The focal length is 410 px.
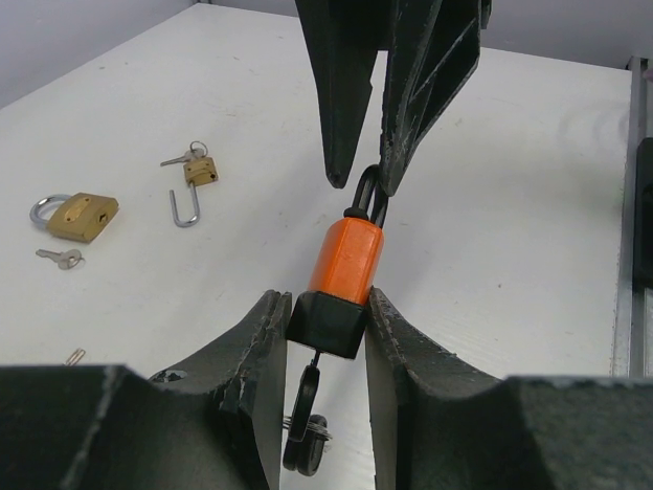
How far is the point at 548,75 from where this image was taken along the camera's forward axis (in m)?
0.516

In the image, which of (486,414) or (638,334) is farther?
(638,334)

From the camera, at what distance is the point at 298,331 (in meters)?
0.118

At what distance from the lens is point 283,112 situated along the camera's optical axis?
1.586 feet

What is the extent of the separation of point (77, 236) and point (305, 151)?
22.6 cm

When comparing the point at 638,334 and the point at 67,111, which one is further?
the point at 67,111

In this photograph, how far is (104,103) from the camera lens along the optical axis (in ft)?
1.689

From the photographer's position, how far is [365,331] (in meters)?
0.123

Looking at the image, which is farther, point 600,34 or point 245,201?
point 600,34

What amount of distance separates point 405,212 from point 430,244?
42 mm

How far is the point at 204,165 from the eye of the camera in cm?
40.2

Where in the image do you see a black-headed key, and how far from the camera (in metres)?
(300, 410), 0.126 metres

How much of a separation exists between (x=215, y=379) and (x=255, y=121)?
17.33 inches

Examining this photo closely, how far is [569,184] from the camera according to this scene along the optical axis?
0.381 meters

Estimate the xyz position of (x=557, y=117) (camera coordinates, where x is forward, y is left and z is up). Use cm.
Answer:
(45.4, -25.7, 14.2)

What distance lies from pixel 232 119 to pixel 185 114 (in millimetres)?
61

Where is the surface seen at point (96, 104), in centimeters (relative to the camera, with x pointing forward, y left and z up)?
(51.6, 29.0, 17.8)

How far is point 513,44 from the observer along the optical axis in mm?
586
